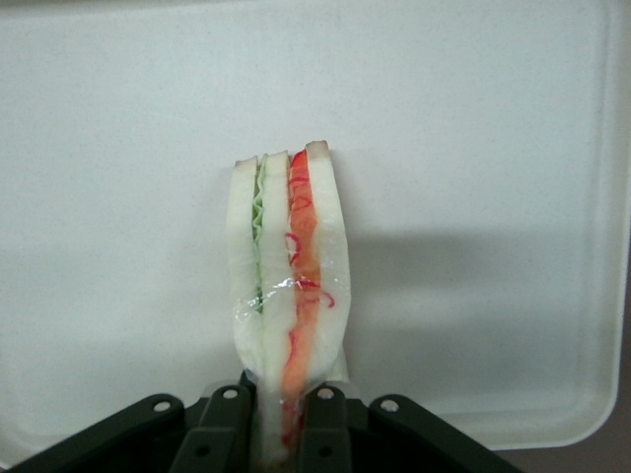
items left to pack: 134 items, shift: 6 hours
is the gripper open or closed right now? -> partly open, around an item
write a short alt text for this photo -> a black gripper at a wrapped sandwich above a plain white tray.
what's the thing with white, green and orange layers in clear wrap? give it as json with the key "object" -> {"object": "sandwich"}
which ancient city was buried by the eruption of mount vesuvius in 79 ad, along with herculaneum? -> pompeii was buried by that eruption.
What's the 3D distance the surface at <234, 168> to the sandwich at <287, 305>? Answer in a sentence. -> In the real scene, the surface at <234, 168> and the sandwich at <287, 305> are separated by 0.086 m, point to point.
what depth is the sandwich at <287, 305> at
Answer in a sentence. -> Along the camera's viewing axis, the sandwich at <287, 305> is 0.133 m out.
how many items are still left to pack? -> there are 134 items left to pack.
